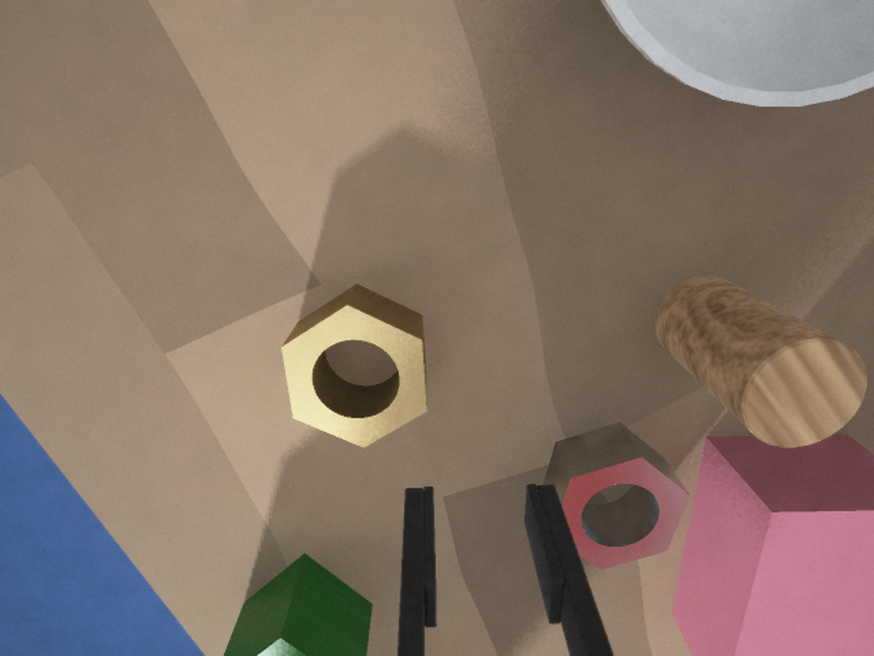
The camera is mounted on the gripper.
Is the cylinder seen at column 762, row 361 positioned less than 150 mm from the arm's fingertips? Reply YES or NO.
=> YES
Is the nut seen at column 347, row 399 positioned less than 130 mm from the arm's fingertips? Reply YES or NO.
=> YES
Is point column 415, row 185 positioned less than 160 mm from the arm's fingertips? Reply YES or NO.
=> YES
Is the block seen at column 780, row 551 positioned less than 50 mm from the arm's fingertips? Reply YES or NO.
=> NO
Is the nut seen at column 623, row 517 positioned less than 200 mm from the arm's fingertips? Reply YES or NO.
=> YES
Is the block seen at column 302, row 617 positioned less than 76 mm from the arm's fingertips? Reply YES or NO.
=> NO
